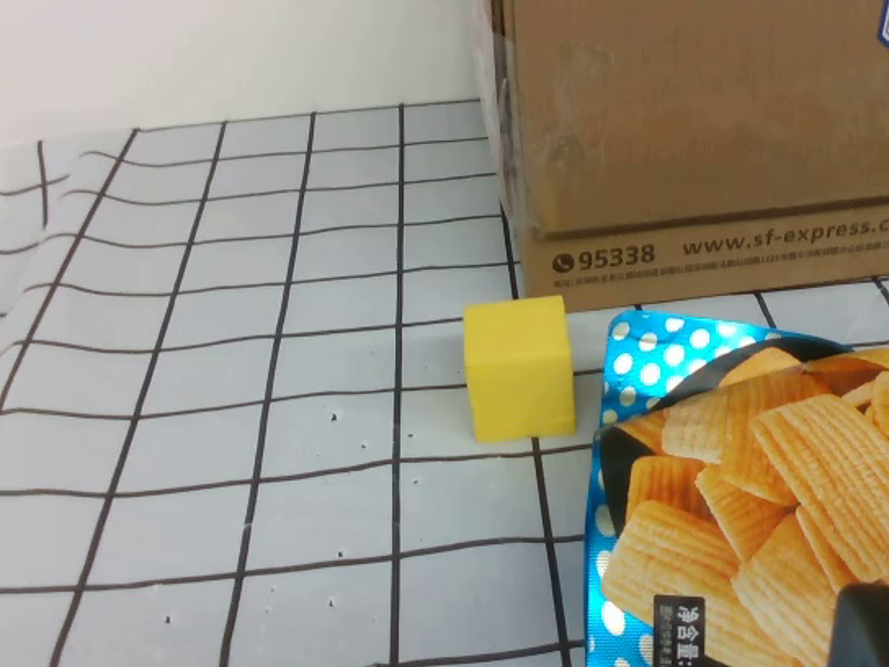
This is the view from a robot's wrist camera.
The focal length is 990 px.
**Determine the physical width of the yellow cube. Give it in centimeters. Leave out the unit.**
3.5

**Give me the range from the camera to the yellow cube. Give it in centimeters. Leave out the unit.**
33.1

